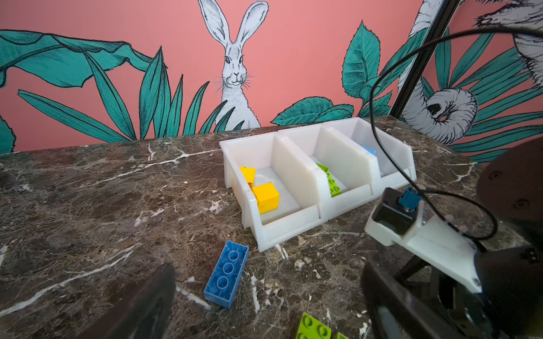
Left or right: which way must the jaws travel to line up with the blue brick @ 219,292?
Left.

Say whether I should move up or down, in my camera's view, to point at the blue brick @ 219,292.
Down.

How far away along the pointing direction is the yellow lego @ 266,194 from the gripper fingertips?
20.0 centimetres.

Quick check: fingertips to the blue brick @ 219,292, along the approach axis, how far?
7.4 centimetres.

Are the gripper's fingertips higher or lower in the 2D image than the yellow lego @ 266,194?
Lower.

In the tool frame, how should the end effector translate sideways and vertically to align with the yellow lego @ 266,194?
Right 0.4 centimetres, down 9.8 centimetres.

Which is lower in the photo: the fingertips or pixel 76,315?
Pixel 76,315.

